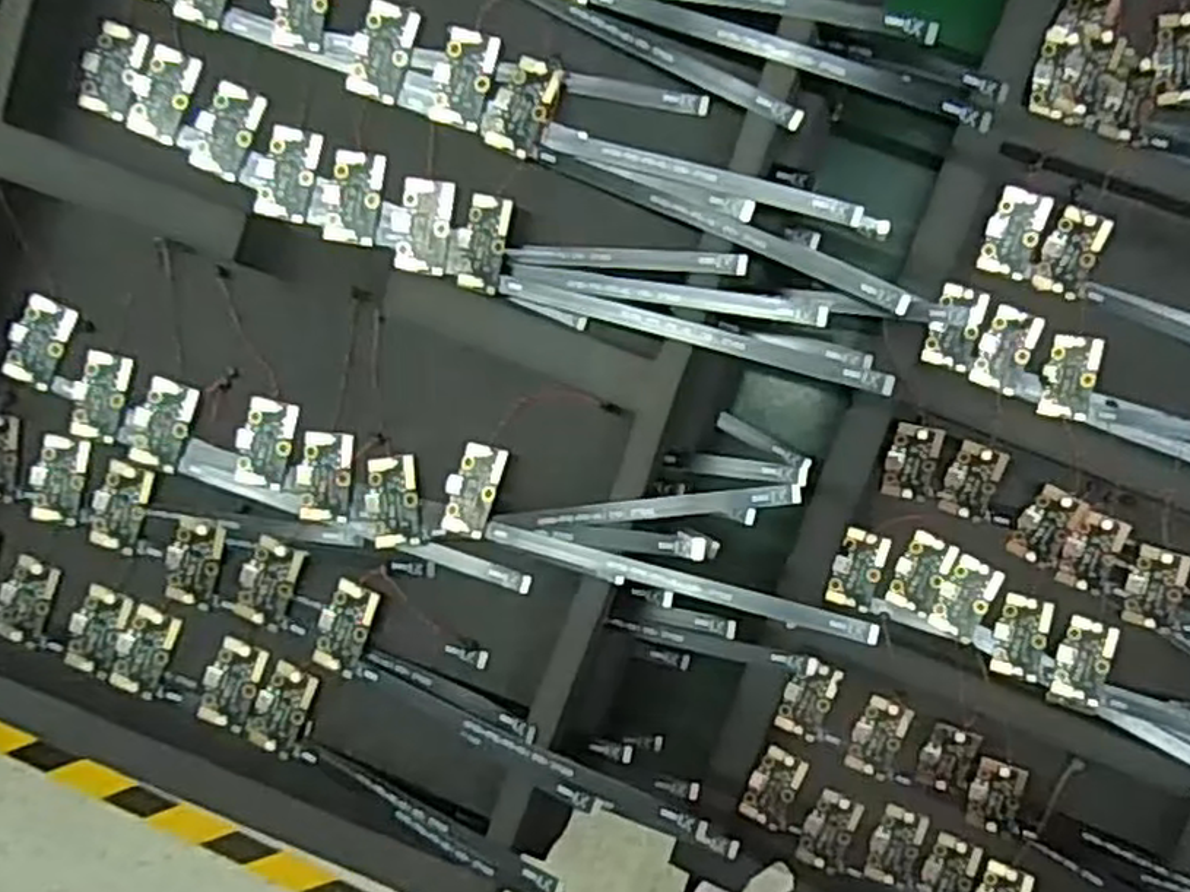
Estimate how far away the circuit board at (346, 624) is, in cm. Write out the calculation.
Edge pixels: (358, 582), (331, 670)
Physical size ≈ 3.8 cm
Size in pixels = √((358 − 331)² + (670 − 582)²) = 92 px
Focal length ≈ 960 px
Distance from the camera = focal length × physical size / size in pixels = 960 × 3.8 / 92 = 39.7 cm
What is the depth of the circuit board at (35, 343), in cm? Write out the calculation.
Edge pixels: (51, 299), (19, 386)
Physical size ≈ 3.9 cm
Size in pixels = √((51 − 19)² + (386 − 299)²) = 93 px
Distance from the camera = focal length × physical size / size in pixels = 960 × 3.9 / 93 = 40.3 cm
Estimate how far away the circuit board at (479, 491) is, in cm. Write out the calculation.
Edge pixels: (485, 444), (458, 537)
Physical size ≈ 3.9 cm
Size in pixels = √((485 − 458)² + (537 − 444)²) = 97 px
Distance from the camera = focal length × physical size / size in pixels = 960 × 3.9 / 97 = 38.6 cm
